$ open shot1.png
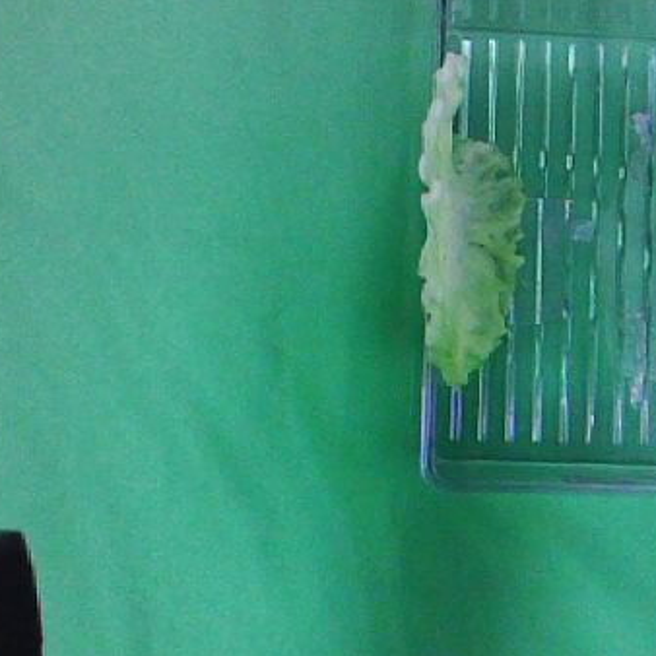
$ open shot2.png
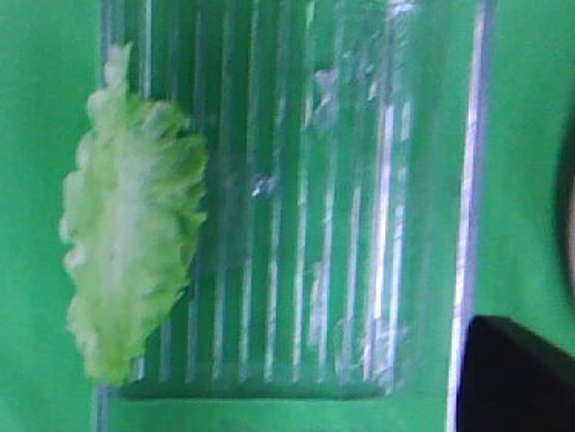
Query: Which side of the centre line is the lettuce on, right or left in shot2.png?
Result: Left
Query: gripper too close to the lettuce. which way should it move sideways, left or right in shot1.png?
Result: Left
